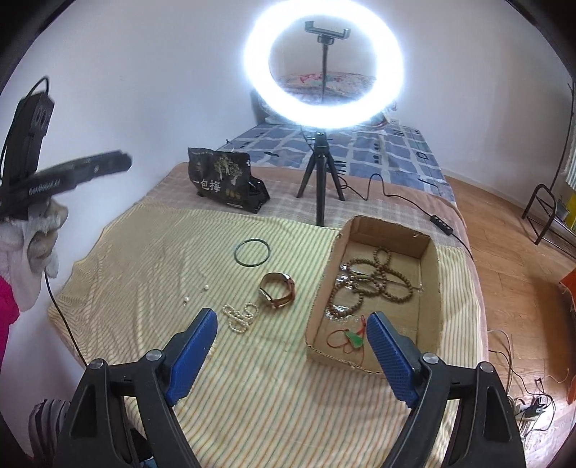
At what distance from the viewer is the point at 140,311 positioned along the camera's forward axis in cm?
33.5

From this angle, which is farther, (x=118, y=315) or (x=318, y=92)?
(x=318, y=92)

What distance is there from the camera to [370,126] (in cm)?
99.7

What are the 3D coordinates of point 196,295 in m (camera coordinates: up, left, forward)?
(-0.081, 0.166, 0.360)

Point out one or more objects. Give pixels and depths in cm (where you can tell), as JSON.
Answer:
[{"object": "brown cardboard tray", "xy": [434, 288], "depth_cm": 28.7}, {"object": "cream pearl strand", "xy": [240, 316]}, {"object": "striped yellow cloth", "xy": [151, 259], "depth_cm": 42.4}]

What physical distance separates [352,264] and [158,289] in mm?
370

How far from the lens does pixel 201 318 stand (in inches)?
3.85

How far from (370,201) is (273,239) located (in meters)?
0.280

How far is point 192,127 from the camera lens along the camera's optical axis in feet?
2.422

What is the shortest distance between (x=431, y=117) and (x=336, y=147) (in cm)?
100.2

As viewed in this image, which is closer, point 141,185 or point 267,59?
point 267,59

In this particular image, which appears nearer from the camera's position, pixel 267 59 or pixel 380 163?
pixel 267 59

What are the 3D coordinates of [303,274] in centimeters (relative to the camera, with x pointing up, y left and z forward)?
(-4.2, -2.3, 38.5)

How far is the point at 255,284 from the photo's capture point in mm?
373

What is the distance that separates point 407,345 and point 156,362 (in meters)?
0.102

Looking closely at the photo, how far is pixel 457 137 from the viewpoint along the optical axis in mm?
1128

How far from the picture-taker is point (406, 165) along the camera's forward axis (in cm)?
74.3

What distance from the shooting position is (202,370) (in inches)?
10.66
